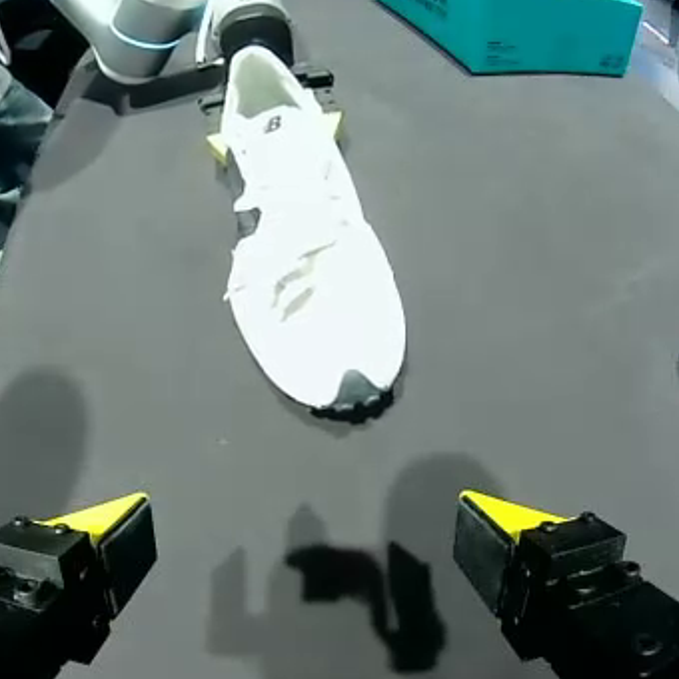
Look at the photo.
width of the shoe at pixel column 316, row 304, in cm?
8.8cm
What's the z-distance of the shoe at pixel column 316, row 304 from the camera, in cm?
23.8cm
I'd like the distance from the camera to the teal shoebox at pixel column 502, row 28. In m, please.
0.362m
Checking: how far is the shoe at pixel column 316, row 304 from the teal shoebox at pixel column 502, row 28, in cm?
45.0cm
